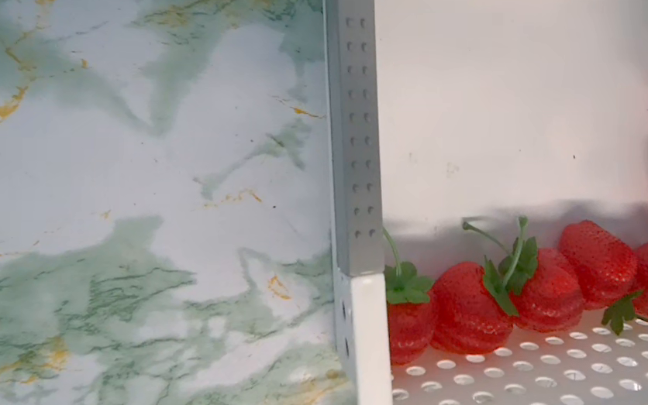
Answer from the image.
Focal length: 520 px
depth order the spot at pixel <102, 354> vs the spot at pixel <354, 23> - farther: the spot at pixel <102, 354>
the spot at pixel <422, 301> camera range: 225 mm
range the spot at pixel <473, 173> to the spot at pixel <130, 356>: 169 mm
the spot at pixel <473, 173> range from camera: 253 mm
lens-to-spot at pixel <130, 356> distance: 220 mm
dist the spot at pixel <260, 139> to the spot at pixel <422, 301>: 96 mm
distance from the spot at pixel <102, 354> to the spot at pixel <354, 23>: 155 mm
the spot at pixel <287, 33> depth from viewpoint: 227 mm
